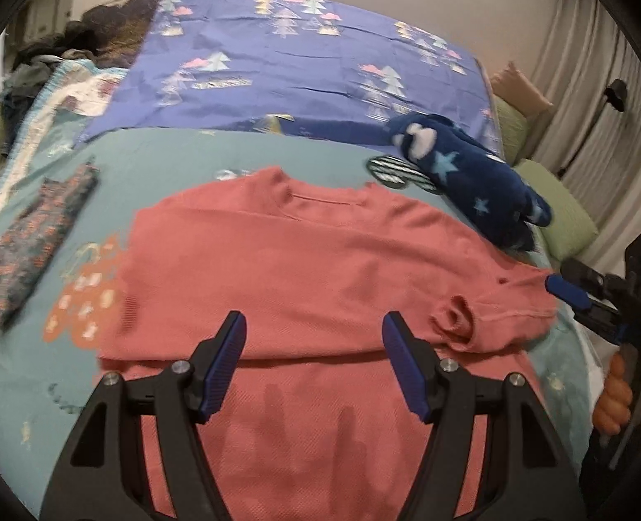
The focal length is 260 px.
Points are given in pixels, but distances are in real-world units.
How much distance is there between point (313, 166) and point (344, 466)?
0.316 m

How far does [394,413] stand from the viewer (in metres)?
0.139

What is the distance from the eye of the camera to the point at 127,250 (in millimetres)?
168

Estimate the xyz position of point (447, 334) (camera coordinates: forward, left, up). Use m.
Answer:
(0.185, -0.105, -0.061)

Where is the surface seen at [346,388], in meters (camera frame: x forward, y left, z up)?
(0.146, -0.017, -0.081)

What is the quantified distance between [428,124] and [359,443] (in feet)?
1.578

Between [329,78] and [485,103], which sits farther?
[485,103]

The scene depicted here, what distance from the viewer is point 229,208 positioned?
0.702 feet

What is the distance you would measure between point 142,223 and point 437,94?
102.3 centimetres

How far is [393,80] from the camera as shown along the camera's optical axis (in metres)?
0.690

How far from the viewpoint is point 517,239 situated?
0.312 meters

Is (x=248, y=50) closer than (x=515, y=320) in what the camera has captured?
No

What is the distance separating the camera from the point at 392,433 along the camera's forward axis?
129 mm

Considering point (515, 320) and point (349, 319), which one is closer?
point (349, 319)

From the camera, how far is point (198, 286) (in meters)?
0.164

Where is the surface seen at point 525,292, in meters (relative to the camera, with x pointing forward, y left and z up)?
(0.242, -0.259, -0.043)

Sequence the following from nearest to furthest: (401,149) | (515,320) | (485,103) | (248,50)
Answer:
(515,320)
(401,149)
(248,50)
(485,103)

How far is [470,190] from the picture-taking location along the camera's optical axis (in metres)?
0.309

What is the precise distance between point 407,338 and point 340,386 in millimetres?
76

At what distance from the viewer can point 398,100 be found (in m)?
0.675

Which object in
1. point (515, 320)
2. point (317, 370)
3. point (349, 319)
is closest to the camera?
point (317, 370)

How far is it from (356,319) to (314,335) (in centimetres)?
3.5

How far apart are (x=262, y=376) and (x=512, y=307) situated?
26.3 cm
